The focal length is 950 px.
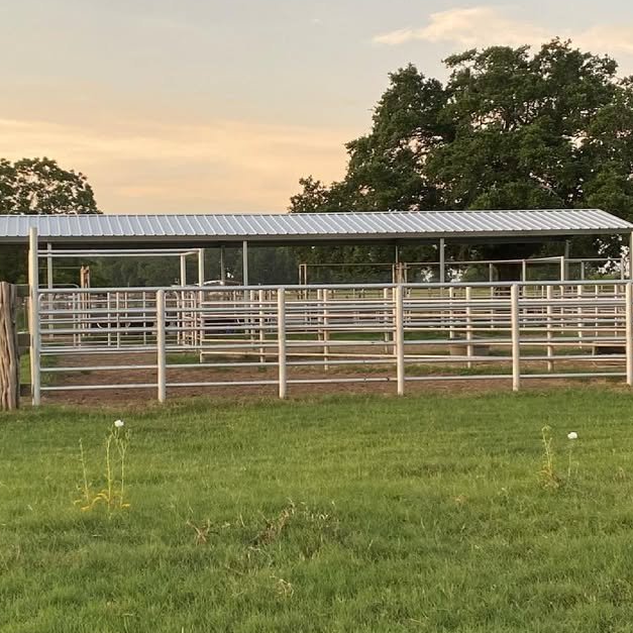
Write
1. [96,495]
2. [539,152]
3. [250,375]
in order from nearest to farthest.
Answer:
1. [96,495]
2. [250,375]
3. [539,152]

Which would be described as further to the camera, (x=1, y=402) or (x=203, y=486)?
(x=1, y=402)

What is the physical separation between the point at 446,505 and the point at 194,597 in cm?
203

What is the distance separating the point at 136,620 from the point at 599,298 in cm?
1063

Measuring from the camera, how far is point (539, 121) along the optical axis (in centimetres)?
3723

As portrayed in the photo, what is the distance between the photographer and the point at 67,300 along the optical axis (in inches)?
855

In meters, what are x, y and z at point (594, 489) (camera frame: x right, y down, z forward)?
(1.75, 1.09, 6.09)

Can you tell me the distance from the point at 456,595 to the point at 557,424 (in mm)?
5350

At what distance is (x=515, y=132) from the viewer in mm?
37748

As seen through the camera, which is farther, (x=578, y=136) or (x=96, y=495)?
(x=578, y=136)

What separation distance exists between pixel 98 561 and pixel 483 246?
31.5 m

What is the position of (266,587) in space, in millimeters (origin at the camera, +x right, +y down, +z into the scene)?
(-224, 1199, 4188)

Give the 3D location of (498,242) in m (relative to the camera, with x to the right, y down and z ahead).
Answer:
(5.75, -2.33, 30.54)

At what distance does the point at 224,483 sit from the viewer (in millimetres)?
6372

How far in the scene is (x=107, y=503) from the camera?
5.53 meters

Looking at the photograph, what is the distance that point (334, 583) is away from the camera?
14.0 ft

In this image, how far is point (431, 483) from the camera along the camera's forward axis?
6.33 metres

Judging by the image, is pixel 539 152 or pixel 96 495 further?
pixel 539 152

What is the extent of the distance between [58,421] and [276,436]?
2.67 metres

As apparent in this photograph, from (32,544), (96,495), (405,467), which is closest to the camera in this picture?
(32,544)

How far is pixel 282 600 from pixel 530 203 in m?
34.0

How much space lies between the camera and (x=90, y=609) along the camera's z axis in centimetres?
390

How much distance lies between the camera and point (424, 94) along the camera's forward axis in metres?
40.5
